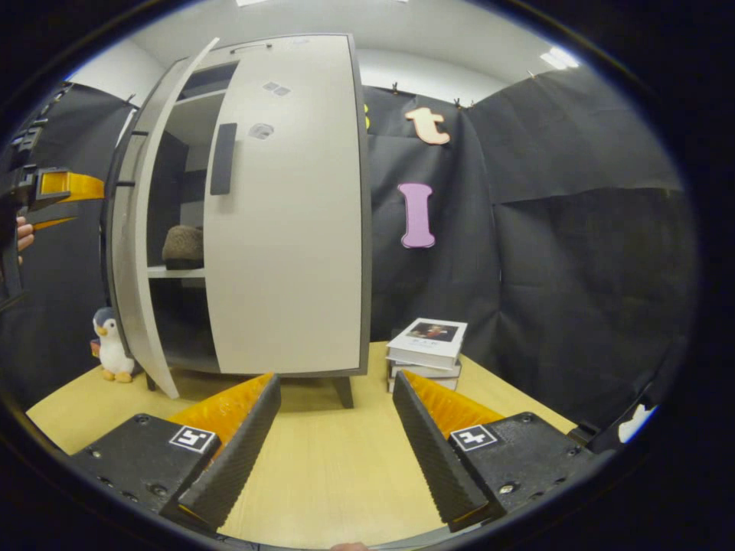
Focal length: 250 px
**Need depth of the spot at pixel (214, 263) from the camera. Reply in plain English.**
From the viewpoint of this photo, the spot at pixel (214, 263) is 0.334 meters away.

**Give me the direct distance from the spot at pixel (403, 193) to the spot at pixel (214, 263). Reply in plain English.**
Taking depth into account, the spot at pixel (403, 193) and the spot at pixel (214, 263) are 0.810 meters apart.

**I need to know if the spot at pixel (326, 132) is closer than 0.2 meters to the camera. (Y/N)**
N.

